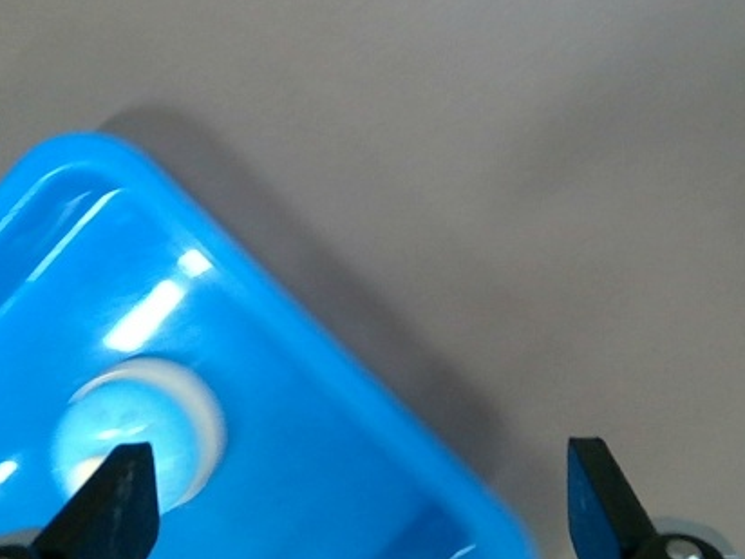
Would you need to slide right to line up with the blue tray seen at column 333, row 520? nope
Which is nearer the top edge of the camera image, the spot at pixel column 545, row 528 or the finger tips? the finger tips
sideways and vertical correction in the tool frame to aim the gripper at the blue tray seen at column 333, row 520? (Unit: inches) 0.8 in to the left, 3.8 in down
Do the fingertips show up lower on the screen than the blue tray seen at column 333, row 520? nope
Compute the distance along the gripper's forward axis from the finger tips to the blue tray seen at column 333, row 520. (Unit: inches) approximately 5.1 in
